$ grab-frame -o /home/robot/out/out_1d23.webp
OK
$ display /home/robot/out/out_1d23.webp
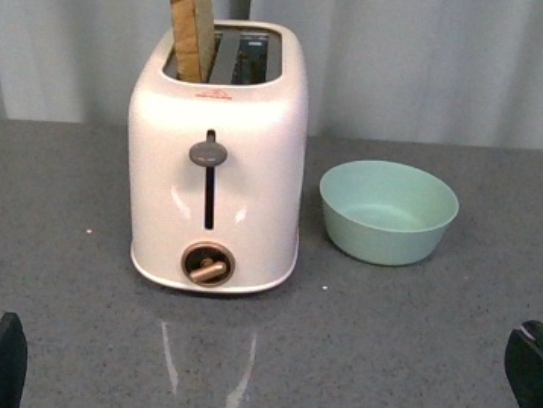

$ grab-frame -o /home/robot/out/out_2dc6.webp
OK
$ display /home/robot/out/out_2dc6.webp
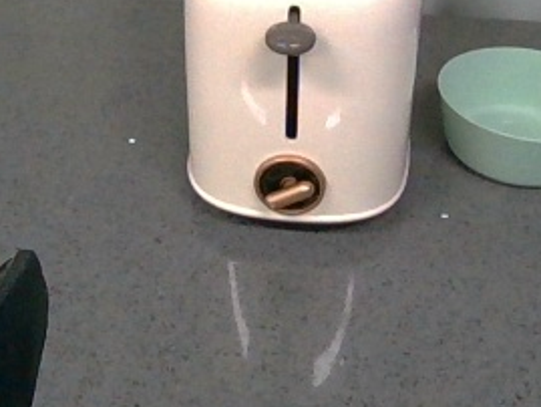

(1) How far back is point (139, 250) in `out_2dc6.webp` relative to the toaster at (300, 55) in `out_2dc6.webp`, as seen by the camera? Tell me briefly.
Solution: by 0.07 m
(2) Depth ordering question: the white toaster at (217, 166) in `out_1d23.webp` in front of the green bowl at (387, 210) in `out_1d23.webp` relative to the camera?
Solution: yes
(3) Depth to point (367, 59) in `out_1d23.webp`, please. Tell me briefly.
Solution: Looks like 0.70 m.
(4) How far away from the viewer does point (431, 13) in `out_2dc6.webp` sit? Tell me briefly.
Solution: Somewhere near 0.73 m.
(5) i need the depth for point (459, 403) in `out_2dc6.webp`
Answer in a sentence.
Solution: Point (459, 403) in `out_2dc6.webp` sits about 0.38 m away.
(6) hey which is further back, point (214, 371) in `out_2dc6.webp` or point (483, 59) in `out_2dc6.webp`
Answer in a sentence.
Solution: Point (483, 59) in `out_2dc6.webp` is further away.
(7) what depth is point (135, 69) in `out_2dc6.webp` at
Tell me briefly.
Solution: Close to 0.64 m.
